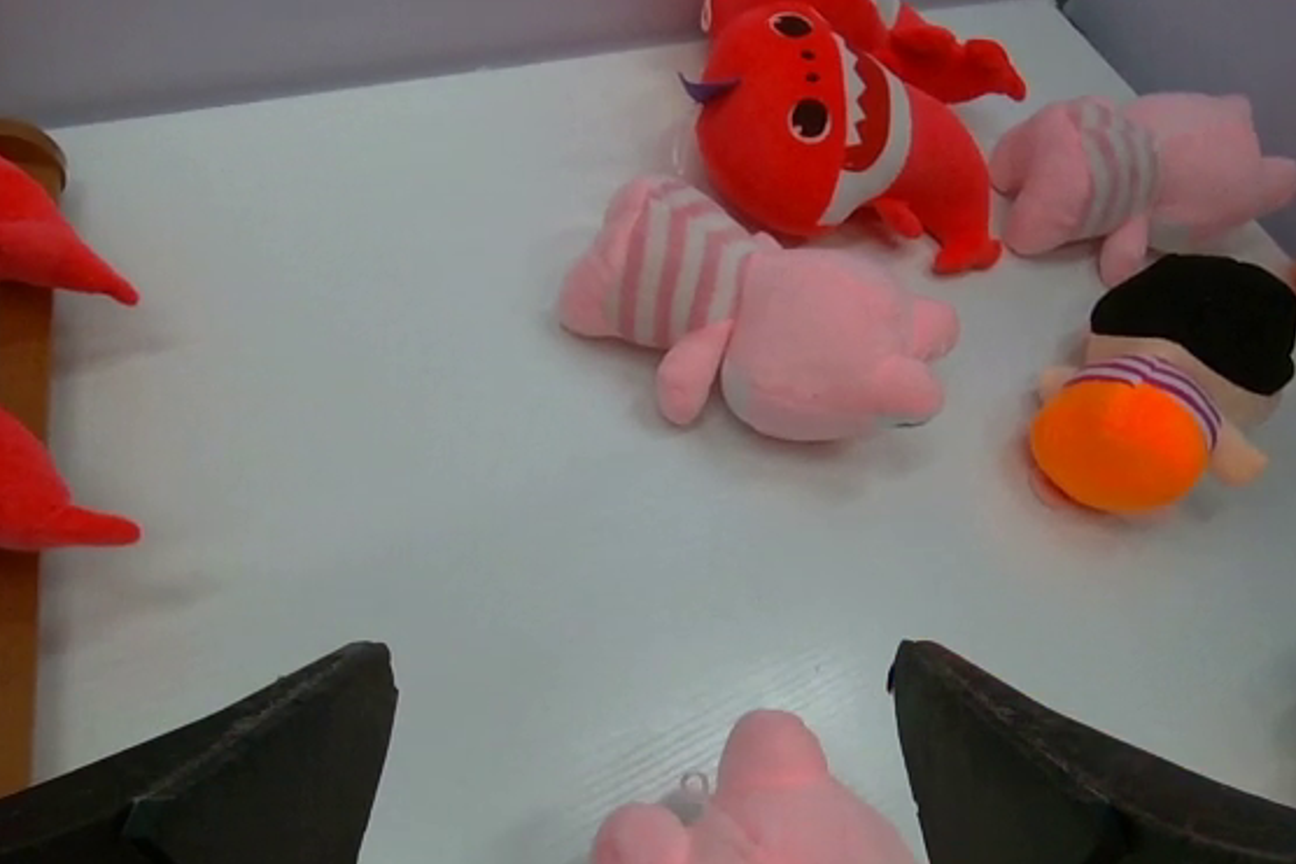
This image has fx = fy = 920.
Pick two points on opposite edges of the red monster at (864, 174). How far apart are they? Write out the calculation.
Actual span ~ 21.6 cm
Edge pixels: (709, 61), (989, 266)
Apparent span = sqrt((989 - 709)**2 + (266 - 61)**2) = 347 px
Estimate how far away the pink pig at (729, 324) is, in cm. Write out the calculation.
Actual span ~ 18.8 cm
Edge pixels: (580, 259), (932, 413)
Apparent span = sqrt((932 - 580)**2 + (413 - 259)**2) = 384 px
Distance from the camera = focal length * actual span / apparent span = 920 * 18.8 / 384 = 45.0 cm
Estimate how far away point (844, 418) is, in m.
0.441
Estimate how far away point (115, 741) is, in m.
0.344
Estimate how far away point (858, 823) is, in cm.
32.3
